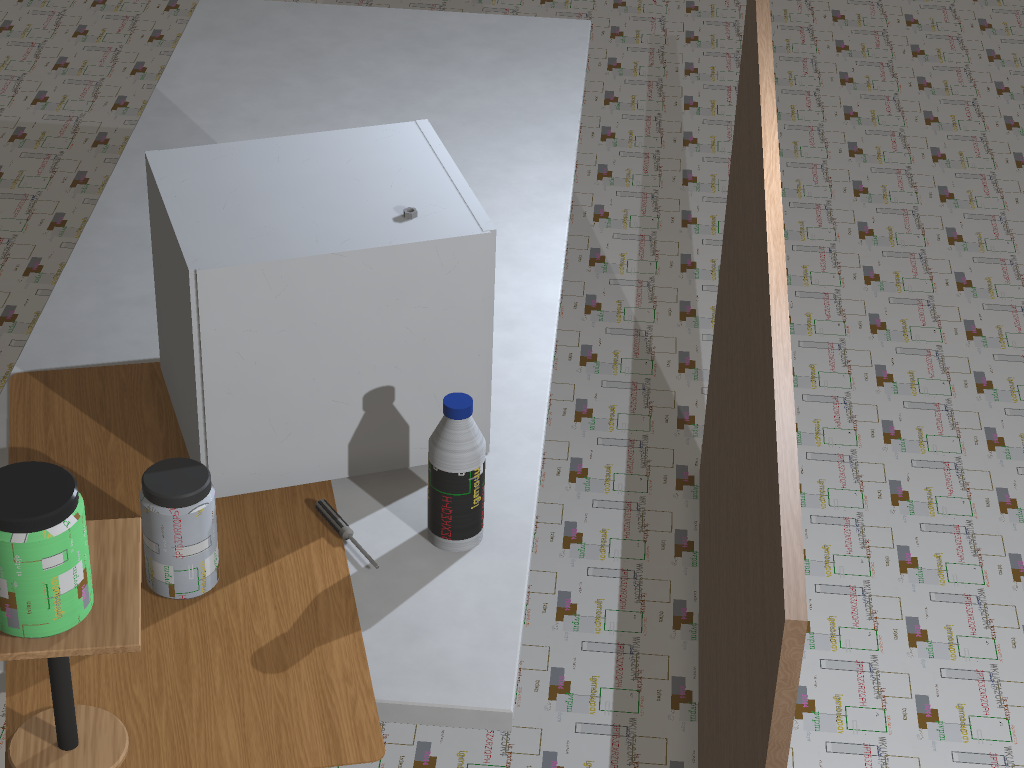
### From this vantage point, how far off is the screwdriver @ (340, 526) in centimetres? Roughly is fine. Write numbers in words.
Two hundred fifteen centimetres.

### From this vantage point, how far off is pixel (40, 379) in centimetres? Roughly is fine. Write numbers in words.
Two hundred thirty-eight centimetres.

### From this vantage point, how far off is the bottle @ (456, 477) in centimetres? Roughly is fine. Write numbers in words.
Two hundred ten centimetres.

### From this vantage point, how far off is pixel (380, 447) in centimetres? Roughly is fine. Write numbers in words.
Two hundred twenty-four centimetres.

### From this vantage point, how far off is the jar @ (42, 551) in centimetres? Roughly is fine. Write numbers in words.
One hundred sixty-seven centimetres.

